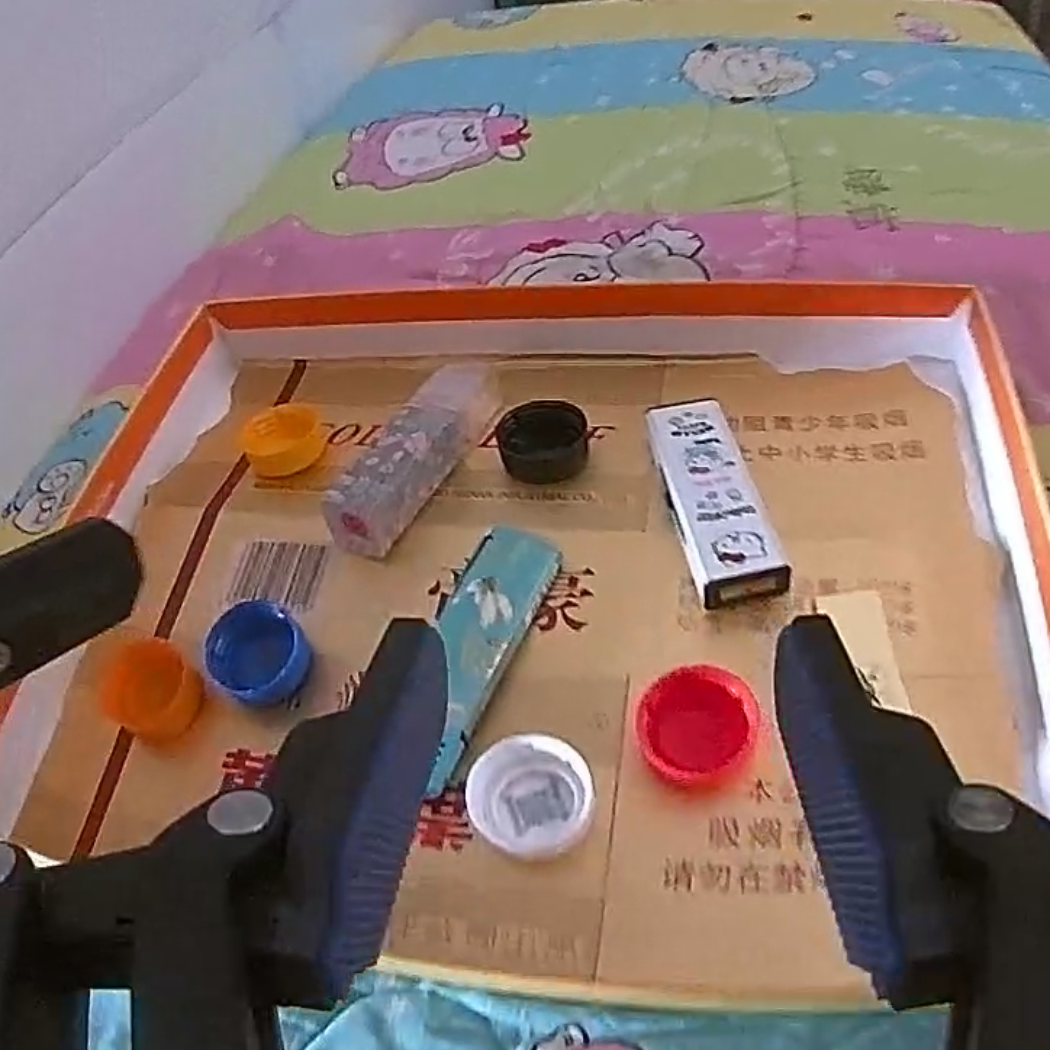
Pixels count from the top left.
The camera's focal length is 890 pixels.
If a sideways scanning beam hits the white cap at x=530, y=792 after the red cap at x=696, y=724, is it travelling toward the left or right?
left
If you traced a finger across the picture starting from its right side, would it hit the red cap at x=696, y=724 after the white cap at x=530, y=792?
no
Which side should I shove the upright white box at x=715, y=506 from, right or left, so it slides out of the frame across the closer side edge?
left
